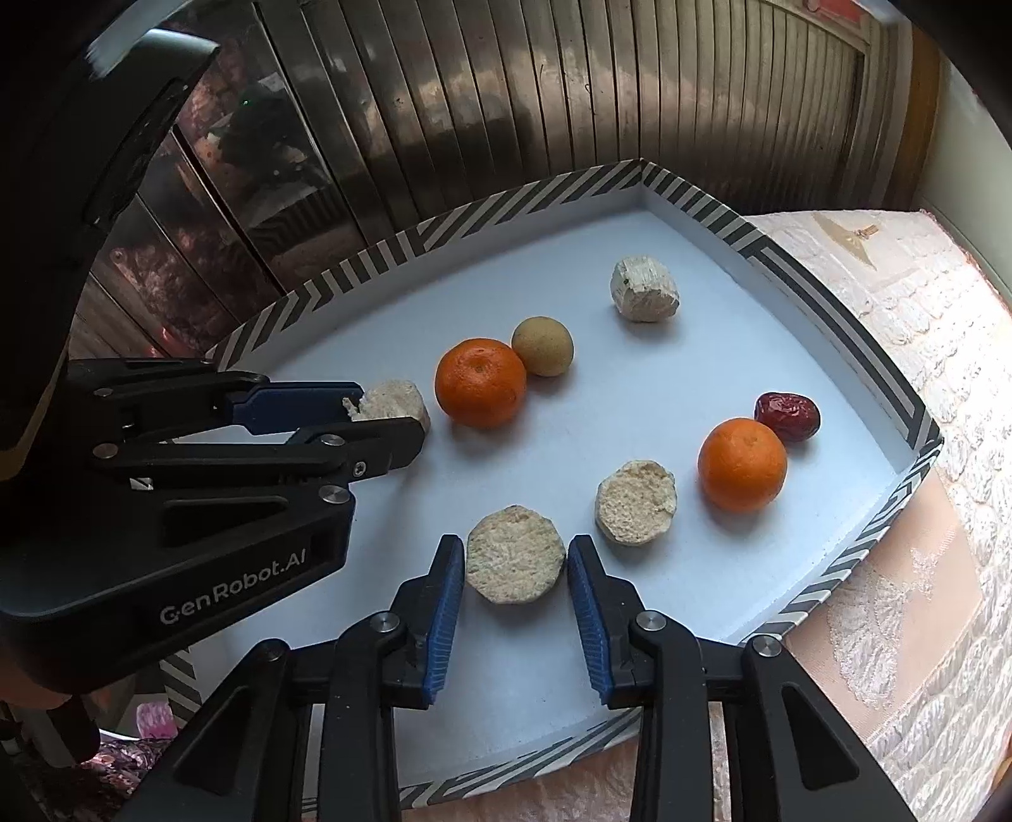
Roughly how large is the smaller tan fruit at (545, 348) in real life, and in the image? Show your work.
Physical span ~ 2.6 cm
Opposite edges: (527, 319), (561, 373)
Apparent span = sqrt((561 - 527)**2 + (373 - 319)**2) = 64 px
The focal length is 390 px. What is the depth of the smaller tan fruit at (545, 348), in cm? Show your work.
Distance = focal length * physical span / apparent span = 390 * 2.6 / 64 = 15.8 cm
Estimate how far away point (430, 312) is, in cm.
19.1
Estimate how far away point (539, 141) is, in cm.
22.5
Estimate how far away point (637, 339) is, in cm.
16.2
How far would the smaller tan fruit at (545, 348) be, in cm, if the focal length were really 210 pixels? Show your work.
Distance = focal length * physical span / apparent span = 210 * 2.6 / 64 = 8.5 cm
